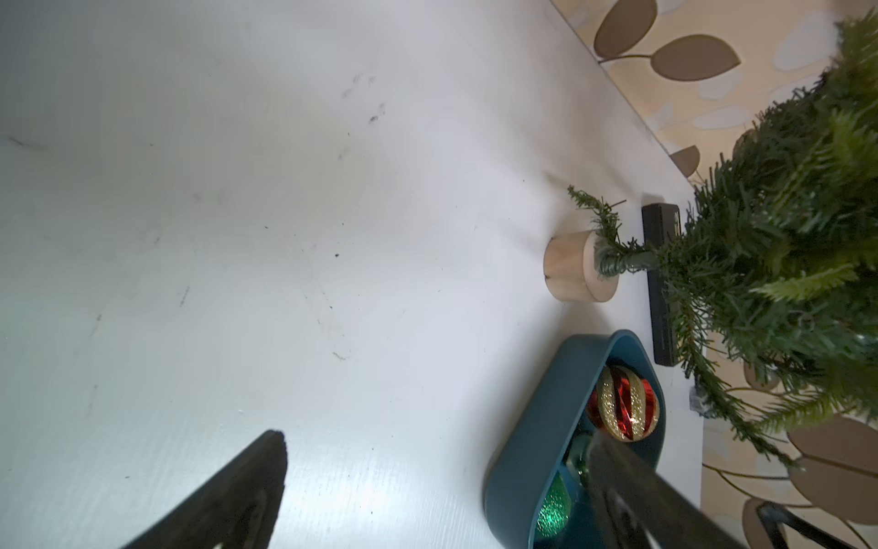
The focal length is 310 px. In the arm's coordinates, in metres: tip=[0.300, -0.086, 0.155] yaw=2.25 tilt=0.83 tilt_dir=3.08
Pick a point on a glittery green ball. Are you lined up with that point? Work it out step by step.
Glittery green ball: pixel (553, 517)
Going straight down, the gripper lands at: (314, 373)
Error right in the picture ~ 0.196 m
Error up in the picture ~ -0.133 m
Picture right, in the arm's axes = (cos(yaw), sin(yaw)) = (cos(2.25), sin(2.25)) = (-0.628, 0.778)
Picture up, in the arm's axes = (-sin(yaw), cos(yaw)) = (-0.778, -0.628)
Move = error right * picture right + error up * picture up = 0.196 * (-0.628, 0.778) + (-0.133) * (-0.778, -0.628) = (-0.020, 0.236) m
Goal = tip + move = (0.300, -0.086) + (-0.020, 0.236) = (0.280, 0.150) m
Length of the move = sqrt((-0.020)**2 + 0.236**2) = 0.237 m
Lined up (within 0.02 m)? 0.237 >= 0.02, so no
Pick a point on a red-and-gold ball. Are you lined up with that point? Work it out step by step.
Red-and-gold ball: pixel (623, 403)
Going straight down, the gripper lands at: (314, 373)
Error right in the picture ~ 0.324 m
Error up in the picture ~ -0.060 m
Picture right, in the arm's axes = (cos(yaw), sin(yaw)) = (cos(2.25), sin(2.25)) = (-0.628, 0.778)
Picture up, in the arm's axes = (-sin(yaw), cos(yaw)) = (-0.778, -0.628)
Move = error right * picture right + error up * picture up = 0.324 * (-0.628, 0.778) + (-0.060) * (-0.778, -0.628) = (-0.157, 0.290) m
Goal = tip + move = (0.300, -0.086) + (-0.157, 0.290) = (0.143, 0.204) m
Length of the move = sqrt((-0.157)**2 + 0.290**2) = 0.330 m
Lined up (within 0.02 m)? 0.330 >= 0.02, so no
